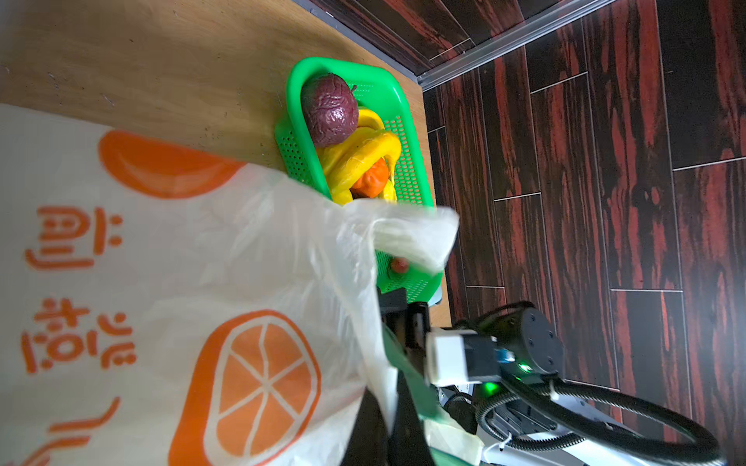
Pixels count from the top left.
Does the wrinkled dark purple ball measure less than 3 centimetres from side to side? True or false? false
